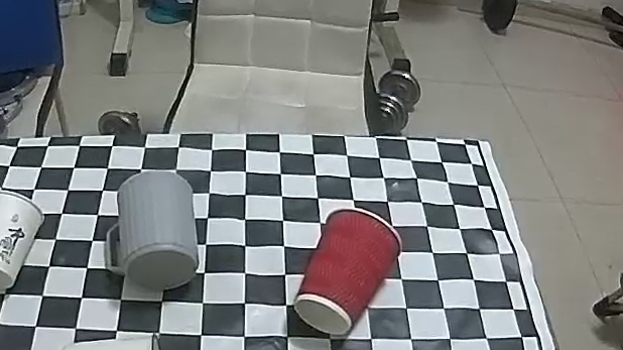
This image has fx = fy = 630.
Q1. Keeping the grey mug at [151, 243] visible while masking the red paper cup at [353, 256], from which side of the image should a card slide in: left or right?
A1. right

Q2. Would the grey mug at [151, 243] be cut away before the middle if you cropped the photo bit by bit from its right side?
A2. no

